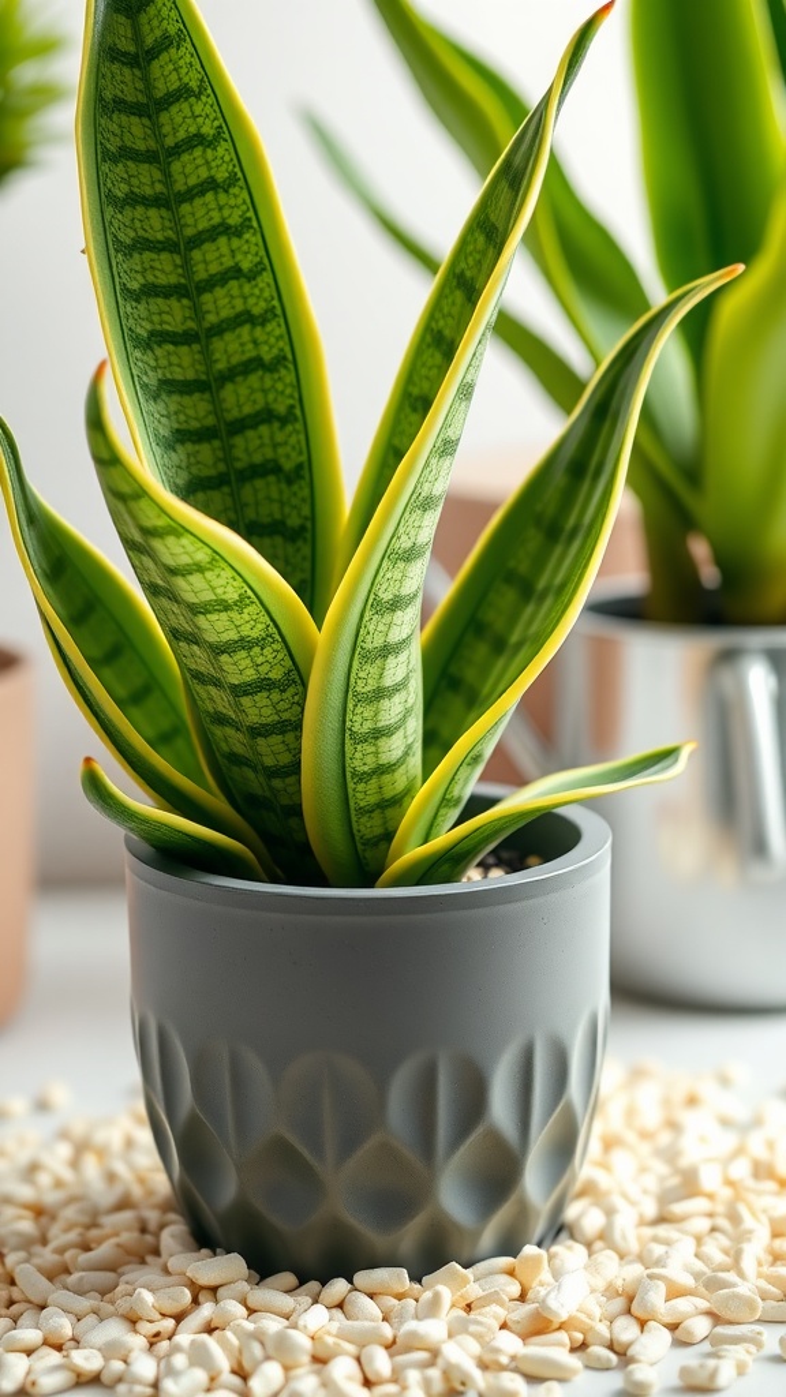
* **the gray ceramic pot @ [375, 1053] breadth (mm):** 120
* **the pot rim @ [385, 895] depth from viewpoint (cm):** 66
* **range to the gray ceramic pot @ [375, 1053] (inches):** 26
